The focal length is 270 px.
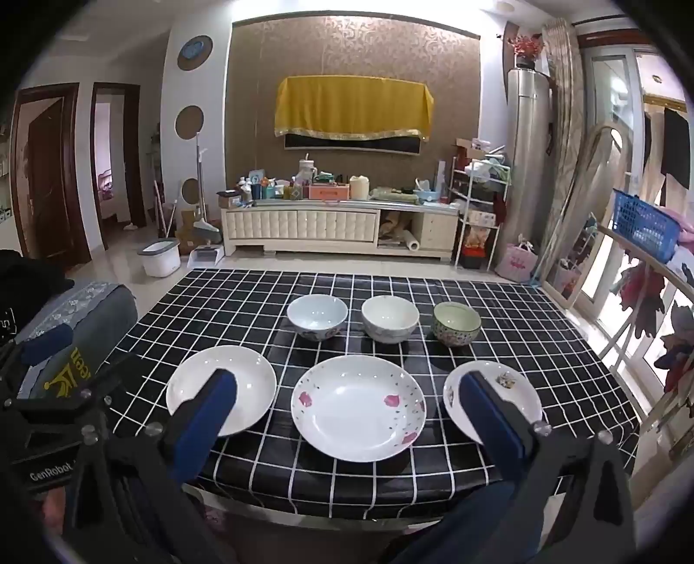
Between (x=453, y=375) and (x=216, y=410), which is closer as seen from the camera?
(x=216, y=410)

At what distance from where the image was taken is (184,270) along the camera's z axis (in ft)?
5.333

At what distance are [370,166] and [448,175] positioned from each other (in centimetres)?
63.3

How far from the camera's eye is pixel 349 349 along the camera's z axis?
477 millimetres

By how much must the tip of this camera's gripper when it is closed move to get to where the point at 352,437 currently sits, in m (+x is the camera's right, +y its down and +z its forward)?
(0.005, 0.153, 0.186)

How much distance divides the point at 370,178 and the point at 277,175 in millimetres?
737

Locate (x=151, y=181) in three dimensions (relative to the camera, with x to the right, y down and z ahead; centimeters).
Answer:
(-261.3, -150.1, 257.3)

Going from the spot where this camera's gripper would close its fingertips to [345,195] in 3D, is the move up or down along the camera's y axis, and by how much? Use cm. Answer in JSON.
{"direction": "up", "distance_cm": 68.7}

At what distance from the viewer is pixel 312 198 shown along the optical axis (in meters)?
1.673

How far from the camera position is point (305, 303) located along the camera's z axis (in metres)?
0.518

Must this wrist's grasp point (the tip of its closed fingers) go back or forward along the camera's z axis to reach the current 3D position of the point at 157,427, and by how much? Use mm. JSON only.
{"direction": "back", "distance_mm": 61}

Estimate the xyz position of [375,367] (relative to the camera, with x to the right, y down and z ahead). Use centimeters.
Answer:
(4.3, 11.4, 40.2)

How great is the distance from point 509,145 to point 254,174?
78.91 inches

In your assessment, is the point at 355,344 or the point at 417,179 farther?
the point at 417,179

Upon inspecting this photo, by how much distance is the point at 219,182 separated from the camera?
1889 mm

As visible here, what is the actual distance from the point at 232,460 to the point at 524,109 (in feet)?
7.651

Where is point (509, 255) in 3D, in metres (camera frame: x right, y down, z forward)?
(1.184, -0.287, 1.675)

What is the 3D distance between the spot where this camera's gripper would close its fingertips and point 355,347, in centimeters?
35.7

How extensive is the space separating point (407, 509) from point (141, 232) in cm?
362.8

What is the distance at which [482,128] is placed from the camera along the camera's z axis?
5.363 ft

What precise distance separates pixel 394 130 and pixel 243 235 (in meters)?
1.348

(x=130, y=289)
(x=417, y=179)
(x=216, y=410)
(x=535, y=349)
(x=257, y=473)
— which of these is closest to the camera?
(x=216, y=410)

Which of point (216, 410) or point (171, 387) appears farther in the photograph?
point (171, 387)

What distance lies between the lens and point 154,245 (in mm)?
1529

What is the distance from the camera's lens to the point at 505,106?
4.867 ft

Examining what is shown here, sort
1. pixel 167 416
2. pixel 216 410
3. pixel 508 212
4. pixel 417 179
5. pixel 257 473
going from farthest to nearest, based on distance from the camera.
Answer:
pixel 417 179 → pixel 508 212 → pixel 167 416 → pixel 257 473 → pixel 216 410

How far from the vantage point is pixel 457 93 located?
1502 millimetres
